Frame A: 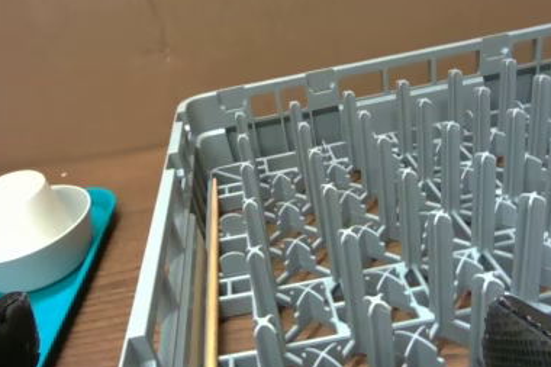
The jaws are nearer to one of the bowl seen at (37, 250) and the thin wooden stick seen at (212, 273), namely the thin wooden stick.
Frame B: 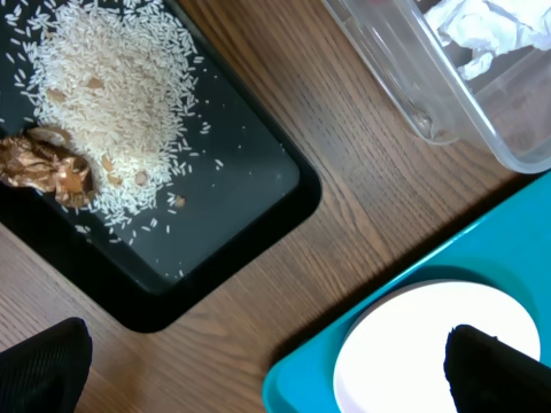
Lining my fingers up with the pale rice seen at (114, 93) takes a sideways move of 109 mm to the left.
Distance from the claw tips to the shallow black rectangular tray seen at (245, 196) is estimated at 204 mm.
